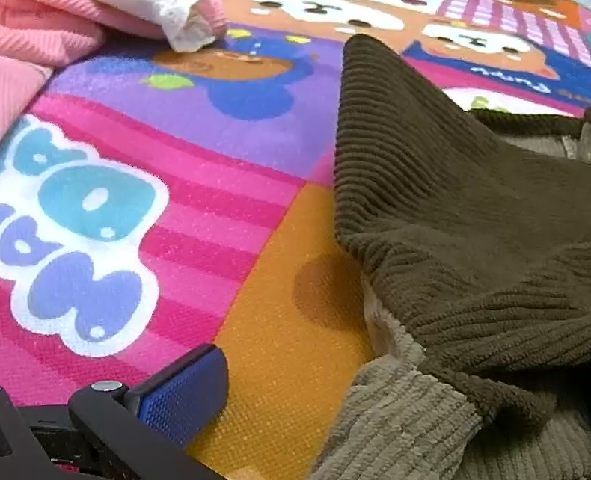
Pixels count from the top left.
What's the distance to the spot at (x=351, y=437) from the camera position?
114mm

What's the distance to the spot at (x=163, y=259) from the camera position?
187mm

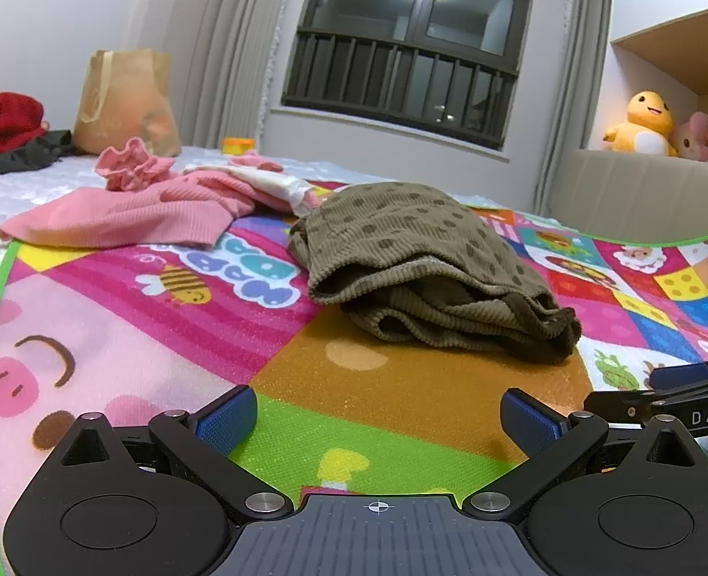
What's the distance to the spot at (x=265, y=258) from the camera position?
317mm

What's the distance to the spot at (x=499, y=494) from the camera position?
60mm

